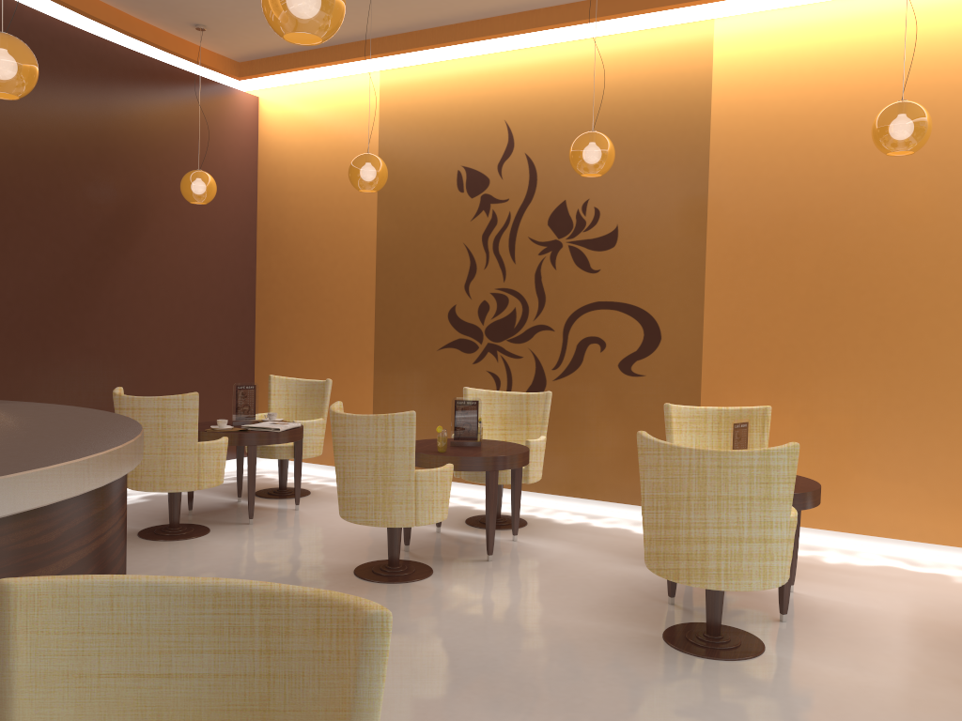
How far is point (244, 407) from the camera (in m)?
6.518
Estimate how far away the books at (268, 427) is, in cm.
638.2
